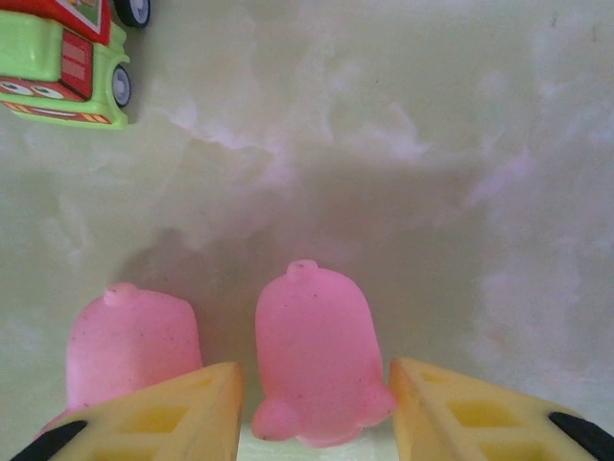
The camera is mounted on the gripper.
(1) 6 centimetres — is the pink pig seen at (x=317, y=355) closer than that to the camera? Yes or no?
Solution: no
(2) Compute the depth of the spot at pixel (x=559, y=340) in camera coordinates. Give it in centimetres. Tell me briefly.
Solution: The spot at pixel (x=559, y=340) sits 10.8 centimetres from the camera.
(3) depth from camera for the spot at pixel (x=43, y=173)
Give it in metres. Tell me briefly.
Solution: The depth of the spot at pixel (x=43, y=173) is 0.106 metres.
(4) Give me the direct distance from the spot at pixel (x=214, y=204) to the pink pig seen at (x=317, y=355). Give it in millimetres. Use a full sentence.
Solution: Taking depth into account, the spot at pixel (x=214, y=204) and the pink pig seen at (x=317, y=355) are 51 millimetres apart.
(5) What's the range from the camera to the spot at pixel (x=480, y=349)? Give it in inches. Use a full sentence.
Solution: The spot at pixel (x=480, y=349) is at a depth of 4.3 inches.
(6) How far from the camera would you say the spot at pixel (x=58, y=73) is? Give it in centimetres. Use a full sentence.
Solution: The spot at pixel (x=58, y=73) has a depth from the camera of 8.0 centimetres.
